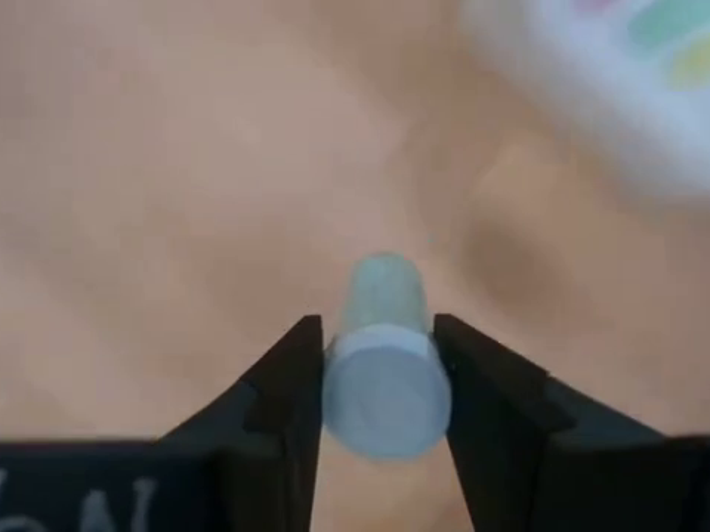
Pixel (90,183) has a depth from the camera of twenty-four centimetres.
Measured from the camera, pixel (14,396) sits behind the white cap seen at (388,387) by fifteen centimetres.
The distance from the camera to pixel (488,93) is twenty-seven centimetres.
The depth of pixel (661,27) is twenty-eight centimetres.
The straight-line distance between the white cap seen at (388,387) and pixel (661,27) is thirty centimetres.
Measured point to point, pixel (684,62) and pixel (90,183) are thirty-four centimetres apart.
The distance separating pixel (14,396) and pixel (488,93) is roughly thirty centimetres.
The distance between the lens and pixel (684,62) is twenty-eight centimetres.
